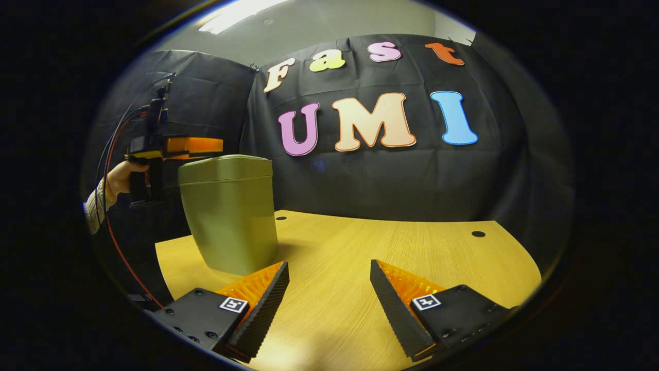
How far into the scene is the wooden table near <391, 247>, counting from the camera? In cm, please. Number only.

44.7

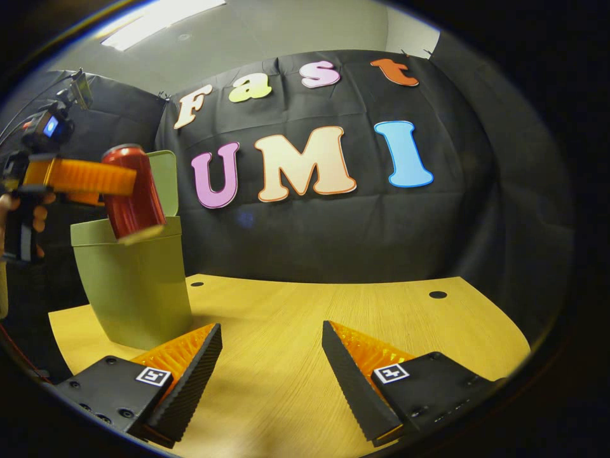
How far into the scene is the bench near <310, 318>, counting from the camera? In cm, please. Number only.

46.5

